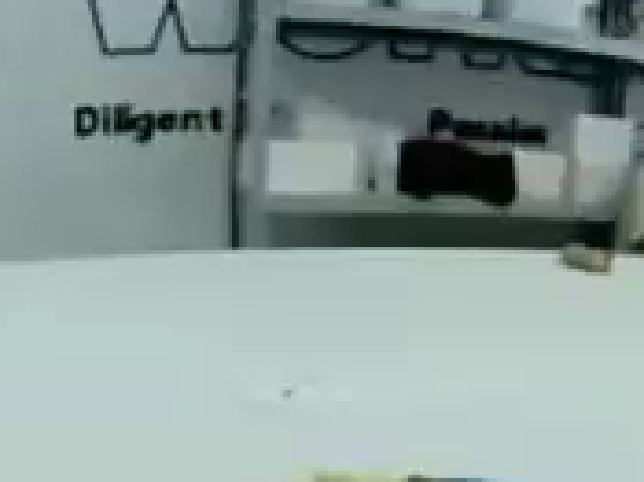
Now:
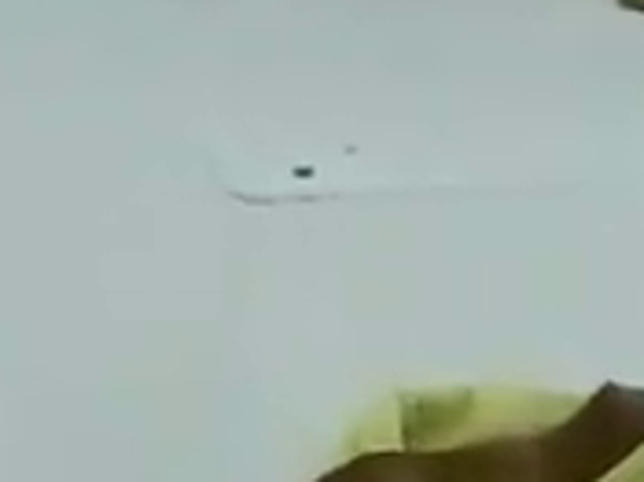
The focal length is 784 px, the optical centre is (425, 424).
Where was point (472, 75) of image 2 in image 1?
[414, 332]
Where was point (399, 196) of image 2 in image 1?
[343, 405]
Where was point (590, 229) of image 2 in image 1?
[456, 417]
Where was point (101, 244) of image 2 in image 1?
[174, 426]
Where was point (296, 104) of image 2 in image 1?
[291, 356]
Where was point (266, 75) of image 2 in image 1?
[275, 337]
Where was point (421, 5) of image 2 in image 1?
[394, 282]
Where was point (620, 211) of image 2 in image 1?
[481, 407]
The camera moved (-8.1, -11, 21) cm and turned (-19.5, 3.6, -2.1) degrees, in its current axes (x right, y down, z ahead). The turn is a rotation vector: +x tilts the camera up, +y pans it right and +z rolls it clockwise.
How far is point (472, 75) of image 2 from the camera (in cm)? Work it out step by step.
In image 1: (414, 332)
Lens distortion: too large to triangulate
Depth ≈ 48.4 cm
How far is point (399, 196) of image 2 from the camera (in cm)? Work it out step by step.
In image 1: (343, 405)
Lens distortion: small
With the camera's turn undone = (343, 405) rotated by (19.5, -3.6, 2.1) degrees = (291, 119)
Parallax in x = 291 − 399 = -108 px
Pixels from centre = 291 − 425 = -134 px
Depth = (focal length × move right − pixels from centre × move ahead) ÷ parallax = (784 × (-8.1) − (-134) × 21) ÷ (-108) = (-6350.4 − (-2814)) ÷ (-108) = -3536.4 ÷ (-108) = 32.7 cm
